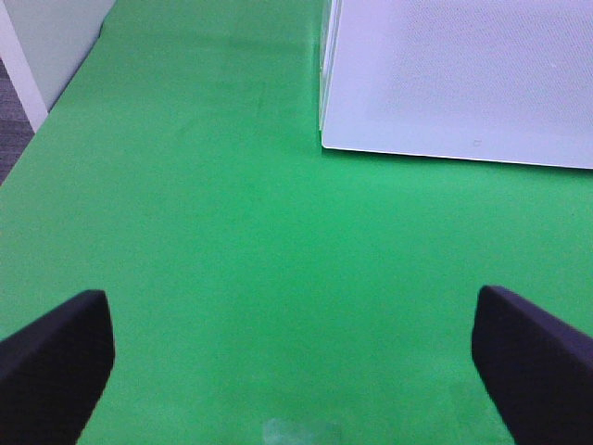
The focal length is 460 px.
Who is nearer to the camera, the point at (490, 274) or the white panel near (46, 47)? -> point at (490, 274)
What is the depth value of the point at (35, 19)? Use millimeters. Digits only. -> 523
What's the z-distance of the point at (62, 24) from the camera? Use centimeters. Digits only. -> 57.7
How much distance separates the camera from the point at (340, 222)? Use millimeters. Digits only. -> 449
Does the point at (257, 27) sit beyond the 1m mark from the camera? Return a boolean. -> False
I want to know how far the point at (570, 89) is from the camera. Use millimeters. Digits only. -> 429
